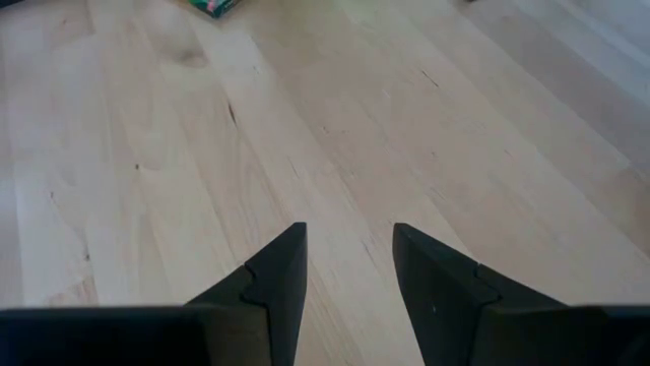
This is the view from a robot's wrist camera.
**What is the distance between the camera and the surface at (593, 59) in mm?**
Roughly 278 mm.

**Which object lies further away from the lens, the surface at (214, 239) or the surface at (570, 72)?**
Probably the surface at (570, 72).

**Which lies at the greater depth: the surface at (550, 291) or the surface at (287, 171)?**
I think the surface at (287, 171).

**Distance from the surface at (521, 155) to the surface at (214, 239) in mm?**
I'd say 232 mm.

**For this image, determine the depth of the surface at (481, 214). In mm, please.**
Somewhere near 226 mm.

